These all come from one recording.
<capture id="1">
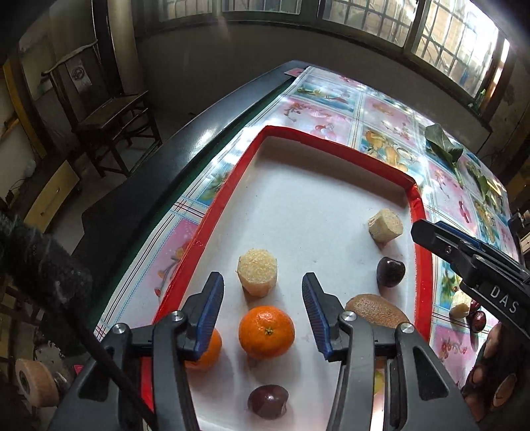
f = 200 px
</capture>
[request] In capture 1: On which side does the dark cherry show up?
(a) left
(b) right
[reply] (b) right
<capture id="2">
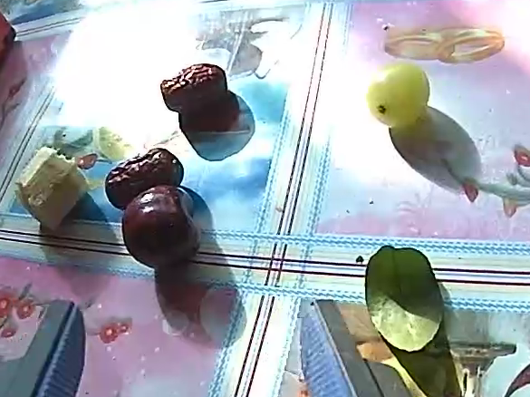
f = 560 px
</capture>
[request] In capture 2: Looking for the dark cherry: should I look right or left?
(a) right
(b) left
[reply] (b) left
